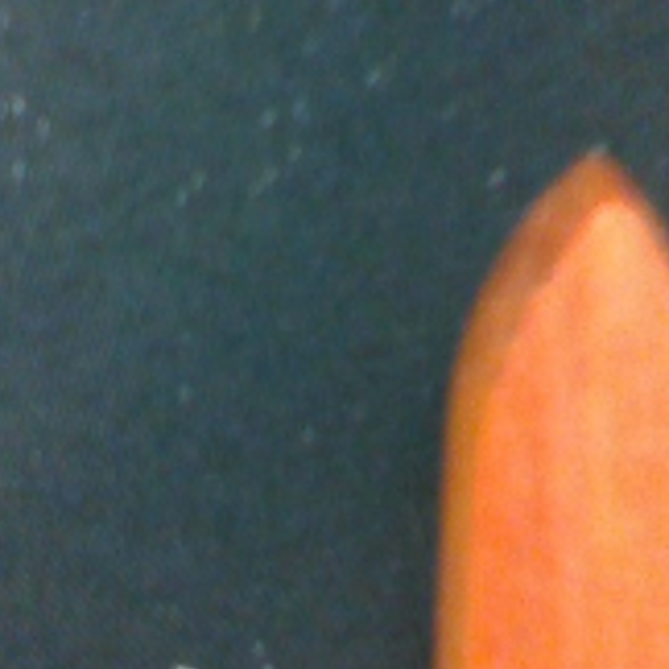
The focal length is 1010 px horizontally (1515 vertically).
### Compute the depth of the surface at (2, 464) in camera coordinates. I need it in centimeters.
It's about 8.2 cm away.

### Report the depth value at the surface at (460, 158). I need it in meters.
About 0.082 m.

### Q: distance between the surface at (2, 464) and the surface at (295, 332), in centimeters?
approx 2.5 cm

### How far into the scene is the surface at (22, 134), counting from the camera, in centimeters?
It's 7.9 cm away.

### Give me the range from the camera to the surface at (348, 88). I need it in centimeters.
Looks like 8.1 cm.

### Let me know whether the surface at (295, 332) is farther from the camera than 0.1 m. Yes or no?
no

